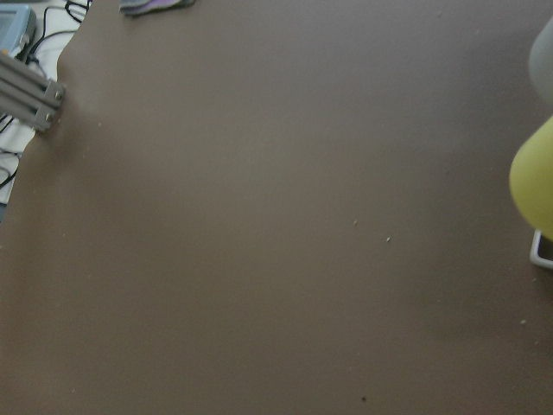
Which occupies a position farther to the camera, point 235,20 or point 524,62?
point 235,20

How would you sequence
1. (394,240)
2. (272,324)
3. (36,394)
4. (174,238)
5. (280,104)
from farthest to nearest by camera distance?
(36,394) → (174,238) → (280,104) → (272,324) → (394,240)

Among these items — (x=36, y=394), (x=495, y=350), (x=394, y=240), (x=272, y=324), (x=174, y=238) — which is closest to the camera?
(x=495, y=350)

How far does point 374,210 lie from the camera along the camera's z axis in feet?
1.001

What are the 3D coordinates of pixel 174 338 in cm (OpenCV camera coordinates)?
(-9.3, 11.7, 36.7)

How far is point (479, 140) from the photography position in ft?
0.920

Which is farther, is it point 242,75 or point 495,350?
point 242,75

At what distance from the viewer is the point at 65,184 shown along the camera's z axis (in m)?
0.461

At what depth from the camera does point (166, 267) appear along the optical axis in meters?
0.383

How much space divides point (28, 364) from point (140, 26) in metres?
0.398

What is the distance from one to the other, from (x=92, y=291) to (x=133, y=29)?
0.291 meters

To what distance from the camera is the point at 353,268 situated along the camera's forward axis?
1.002 ft

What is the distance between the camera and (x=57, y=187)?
0.466 m

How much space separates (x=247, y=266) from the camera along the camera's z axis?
34.5cm

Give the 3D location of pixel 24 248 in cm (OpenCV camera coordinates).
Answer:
(-30.0, 4.6, 47.7)

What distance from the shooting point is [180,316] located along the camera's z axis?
1.208ft

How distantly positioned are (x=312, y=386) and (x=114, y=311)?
0.215 m

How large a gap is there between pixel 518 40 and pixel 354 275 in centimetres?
20.2

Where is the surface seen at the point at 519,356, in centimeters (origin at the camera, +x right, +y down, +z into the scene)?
(15.3, 9.2, 25.2)

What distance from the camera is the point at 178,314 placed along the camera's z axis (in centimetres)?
36.9

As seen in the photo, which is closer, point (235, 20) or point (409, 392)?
point (409, 392)

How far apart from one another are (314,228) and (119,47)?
317mm

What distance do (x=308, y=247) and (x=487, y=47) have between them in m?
0.196
